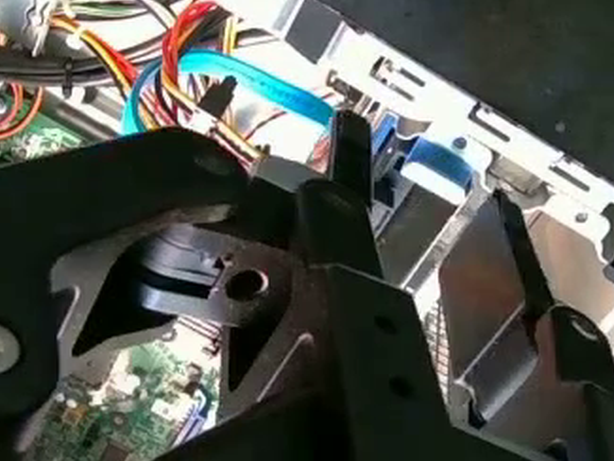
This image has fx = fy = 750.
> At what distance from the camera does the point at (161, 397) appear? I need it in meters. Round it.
about 0.43 meters
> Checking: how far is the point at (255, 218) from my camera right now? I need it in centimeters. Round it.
about 11 centimeters
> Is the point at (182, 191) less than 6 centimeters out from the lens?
no
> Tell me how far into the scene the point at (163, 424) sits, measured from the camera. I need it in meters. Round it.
about 0.44 meters
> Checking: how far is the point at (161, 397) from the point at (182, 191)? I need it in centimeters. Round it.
about 34 centimeters
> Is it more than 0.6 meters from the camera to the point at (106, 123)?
no
